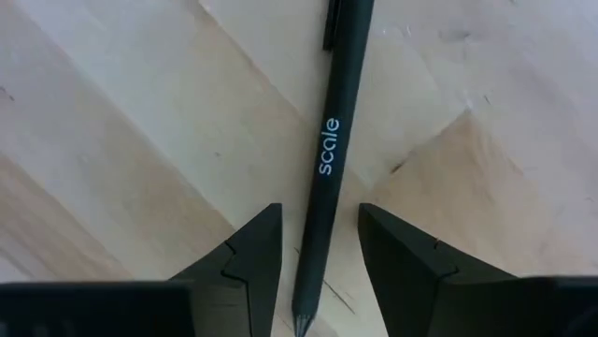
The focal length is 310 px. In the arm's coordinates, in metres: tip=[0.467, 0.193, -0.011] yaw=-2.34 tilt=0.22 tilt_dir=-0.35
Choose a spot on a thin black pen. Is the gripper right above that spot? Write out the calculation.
Thin black pen: at (326, 149)
Spot straight below the gripper: (326, 219)
Gap right in the picture ≈ 0.000 m
Gap up in the picture ≈ 0.026 m
Picture right, in the arm's axes = (cos(yaw), sin(yaw)) = (cos(-2.34), sin(-2.34)) = (-0.696, -0.718)
Picture up, in the arm's axes = (-sin(yaw), cos(yaw)) = (0.718, -0.696)
Move = gap right × picture right + gap up × picture up = 0.000 × (-0.696, -0.718) + 0.026 × (0.718, -0.696) = (0.019, -0.018) m
New position = tip + move = (0.467, 0.193) + (0.019, -0.018) = (0.486, 0.175) m
Distance to move = √(0.019² + (-0.018)²) = 0.026 m
Lined up (within 0.02 m)? 0.026 ≥ 0.02, so no
